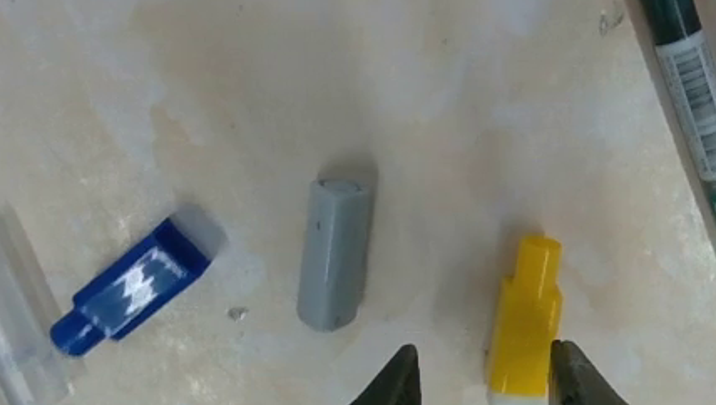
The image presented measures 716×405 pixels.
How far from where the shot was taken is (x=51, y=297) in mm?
167

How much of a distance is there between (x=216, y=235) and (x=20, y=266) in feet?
0.134

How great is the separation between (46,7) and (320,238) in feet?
0.218

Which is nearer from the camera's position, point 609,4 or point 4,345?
point 609,4

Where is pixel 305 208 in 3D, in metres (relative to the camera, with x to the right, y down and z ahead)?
(-0.010, 0.002, 0.158)

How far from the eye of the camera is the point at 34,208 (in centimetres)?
16.3

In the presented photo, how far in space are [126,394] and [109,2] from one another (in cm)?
8.5

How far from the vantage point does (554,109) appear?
0.147 m

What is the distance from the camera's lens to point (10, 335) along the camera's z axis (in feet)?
0.536

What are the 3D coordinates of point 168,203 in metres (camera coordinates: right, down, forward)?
(-0.038, 0.001, 0.160)

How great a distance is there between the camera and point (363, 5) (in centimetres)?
14.6

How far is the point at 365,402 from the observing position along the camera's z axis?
0.109 m

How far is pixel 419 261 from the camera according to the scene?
159mm

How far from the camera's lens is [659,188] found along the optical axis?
0.492ft

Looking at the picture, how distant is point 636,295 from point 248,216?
3.45 inches

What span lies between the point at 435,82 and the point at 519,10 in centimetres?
2.2

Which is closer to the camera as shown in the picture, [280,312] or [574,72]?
[574,72]

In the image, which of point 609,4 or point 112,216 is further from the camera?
point 112,216

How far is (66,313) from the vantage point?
168mm

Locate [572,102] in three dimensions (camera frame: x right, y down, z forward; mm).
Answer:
(45, -21, 147)

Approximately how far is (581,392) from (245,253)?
8.3 centimetres
